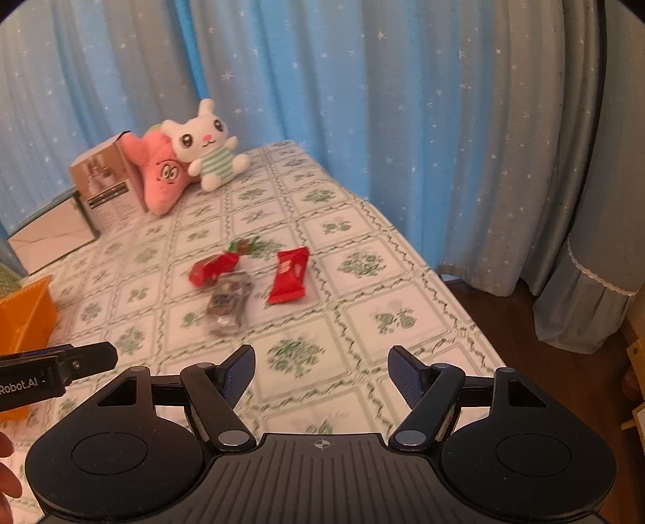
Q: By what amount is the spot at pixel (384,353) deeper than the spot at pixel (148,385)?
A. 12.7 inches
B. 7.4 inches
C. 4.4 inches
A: B. 7.4 inches
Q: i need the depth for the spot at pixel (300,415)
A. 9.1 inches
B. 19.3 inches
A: A. 9.1 inches
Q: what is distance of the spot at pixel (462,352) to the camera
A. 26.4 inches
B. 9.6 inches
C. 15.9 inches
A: B. 9.6 inches
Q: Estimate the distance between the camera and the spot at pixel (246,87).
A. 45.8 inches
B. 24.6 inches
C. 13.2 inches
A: B. 24.6 inches
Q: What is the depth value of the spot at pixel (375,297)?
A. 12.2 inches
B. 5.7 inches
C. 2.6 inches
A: A. 12.2 inches
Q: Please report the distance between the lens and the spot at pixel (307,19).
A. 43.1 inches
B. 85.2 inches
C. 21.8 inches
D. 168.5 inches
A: C. 21.8 inches
